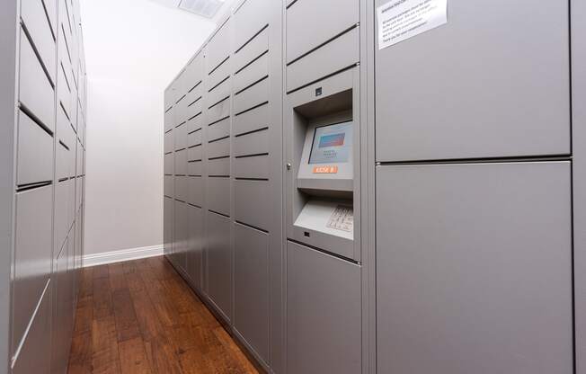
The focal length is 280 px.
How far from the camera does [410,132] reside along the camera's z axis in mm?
817

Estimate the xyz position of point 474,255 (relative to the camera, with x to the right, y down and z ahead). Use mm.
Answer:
(452, 172, 689)

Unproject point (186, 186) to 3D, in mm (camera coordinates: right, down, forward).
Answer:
(-1120, -5, 2902)

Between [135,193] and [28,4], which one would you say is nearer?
[28,4]

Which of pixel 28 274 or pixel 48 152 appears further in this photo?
pixel 48 152

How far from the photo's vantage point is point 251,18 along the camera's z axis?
5.26 feet

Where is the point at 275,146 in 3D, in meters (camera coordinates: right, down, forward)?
(-0.09, -0.21, 1.44)

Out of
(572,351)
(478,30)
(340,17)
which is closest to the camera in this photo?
(572,351)

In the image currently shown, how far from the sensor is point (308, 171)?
1267mm

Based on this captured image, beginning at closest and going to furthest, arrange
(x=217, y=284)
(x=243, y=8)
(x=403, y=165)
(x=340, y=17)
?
(x=403, y=165)
(x=340, y=17)
(x=243, y=8)
(x=217, y=284)

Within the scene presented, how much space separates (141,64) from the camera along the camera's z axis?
3.70 meters

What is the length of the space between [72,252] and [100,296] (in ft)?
3.16

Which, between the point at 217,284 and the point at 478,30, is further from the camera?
the point at 217,284

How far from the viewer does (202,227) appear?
8.04 ft

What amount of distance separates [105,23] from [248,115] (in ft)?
10.3

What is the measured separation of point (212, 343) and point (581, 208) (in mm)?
1978

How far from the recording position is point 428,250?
2.57 ft

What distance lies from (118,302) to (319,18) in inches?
107

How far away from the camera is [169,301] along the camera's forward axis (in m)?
2.45

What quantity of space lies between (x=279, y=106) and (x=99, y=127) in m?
3.14

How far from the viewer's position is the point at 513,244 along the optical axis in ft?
2.05

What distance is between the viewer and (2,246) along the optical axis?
22.0 inches

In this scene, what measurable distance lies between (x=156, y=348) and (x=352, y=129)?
6.05 ft
